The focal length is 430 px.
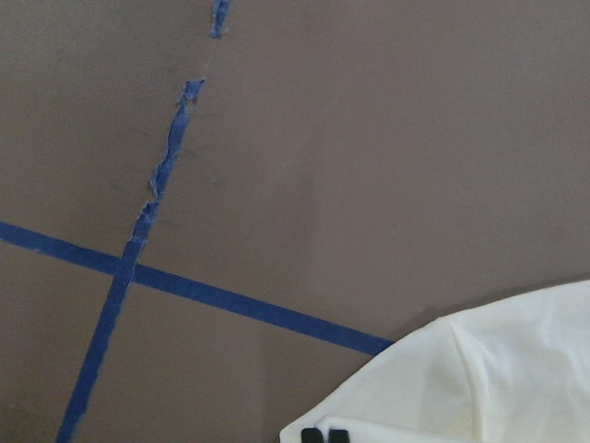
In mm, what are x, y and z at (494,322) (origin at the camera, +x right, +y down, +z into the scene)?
(106, 52, 228)

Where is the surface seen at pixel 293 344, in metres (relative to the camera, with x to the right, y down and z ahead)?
(-0.001, 0.064, 0.227)

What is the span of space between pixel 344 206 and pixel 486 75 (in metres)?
0.117

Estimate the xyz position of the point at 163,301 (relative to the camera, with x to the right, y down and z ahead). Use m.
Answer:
(-0.071, 0.042, 0.231)

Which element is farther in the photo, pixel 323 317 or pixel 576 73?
pixel 576 73

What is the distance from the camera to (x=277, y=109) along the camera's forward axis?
25.0 centimetres

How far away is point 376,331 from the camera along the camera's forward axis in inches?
9.06

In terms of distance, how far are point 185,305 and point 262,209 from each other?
66 millimetres

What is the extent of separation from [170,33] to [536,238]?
244mm

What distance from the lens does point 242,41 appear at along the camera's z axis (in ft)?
0.842

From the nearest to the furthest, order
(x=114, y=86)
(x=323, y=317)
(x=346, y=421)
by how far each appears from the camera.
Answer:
(x=346, y=421) → (x=323, y=317) → (x=114, y=86)

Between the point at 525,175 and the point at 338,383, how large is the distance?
156 millimetres

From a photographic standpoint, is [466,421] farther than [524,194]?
No

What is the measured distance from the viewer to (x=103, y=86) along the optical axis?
0.251 metres

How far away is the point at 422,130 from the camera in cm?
24.8

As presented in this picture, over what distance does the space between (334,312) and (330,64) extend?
14.4 cm

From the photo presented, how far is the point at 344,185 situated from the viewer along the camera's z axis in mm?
243

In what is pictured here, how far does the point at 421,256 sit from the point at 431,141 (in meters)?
0.067

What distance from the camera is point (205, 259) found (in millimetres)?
235

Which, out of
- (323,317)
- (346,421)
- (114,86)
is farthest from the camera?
(114,86)

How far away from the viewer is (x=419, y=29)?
0.850 feet

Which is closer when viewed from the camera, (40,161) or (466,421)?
(466,421)

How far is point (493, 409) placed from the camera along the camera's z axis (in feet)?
0.725
